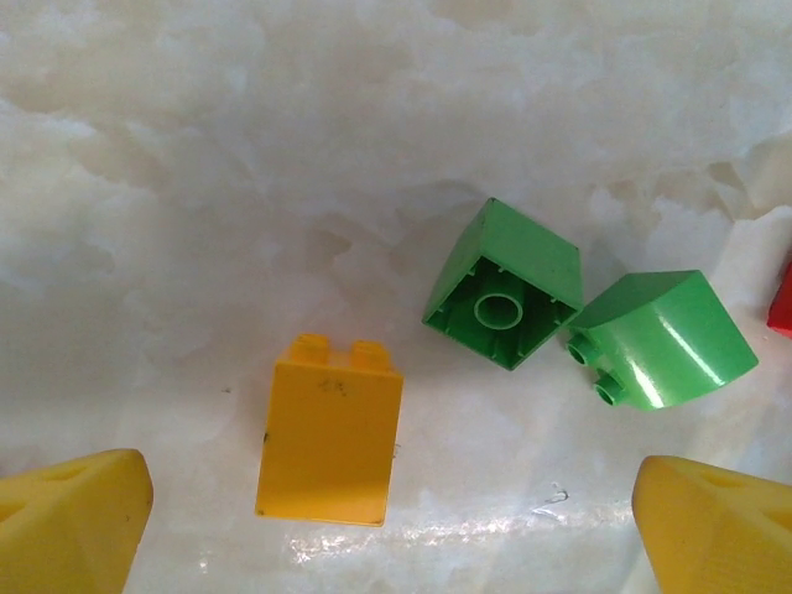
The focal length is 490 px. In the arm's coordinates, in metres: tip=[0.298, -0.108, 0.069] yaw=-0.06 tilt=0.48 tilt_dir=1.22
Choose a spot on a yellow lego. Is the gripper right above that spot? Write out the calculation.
Yellow lego: pixel (328, 428)
Where the gripper would land: (376, 442)
Error right in the picture ~ -0.011 m
Error up in the picture ~ 0.003 m
Picture right, in the arm's axes = (cos(yaw), sin(yaw)) = (cos(-0.06), sin(-0.06)) = (0.998, -0.060)
Picture up, in the arm's axes = (-sin(yaw), cos(yaw)) = (0.060, 0.998)
Move = error right * picture right + error up * picture up = -0.011 * (0.998, -0.060) + 0.003 * (0.060, 0.998) = (-0.011, 0.004) m
Goal = tip + move = (0.298, -0.108) + (-0.011, 0.004) = (0.287, -0.104) m
Distance to move = sqrt((-0.011)**2 + 0.004**2) = 0.012 m
Lined up (within 0.02 m)? 0.012 < 0.02, so yes
